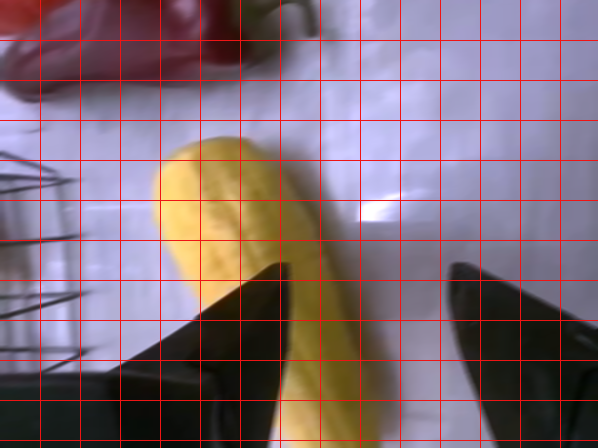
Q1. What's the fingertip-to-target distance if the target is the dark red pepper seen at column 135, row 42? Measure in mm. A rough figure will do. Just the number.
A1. 104

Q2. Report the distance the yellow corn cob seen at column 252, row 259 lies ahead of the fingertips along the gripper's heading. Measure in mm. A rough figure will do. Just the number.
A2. 21

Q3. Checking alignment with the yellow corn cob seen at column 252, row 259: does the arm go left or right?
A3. left

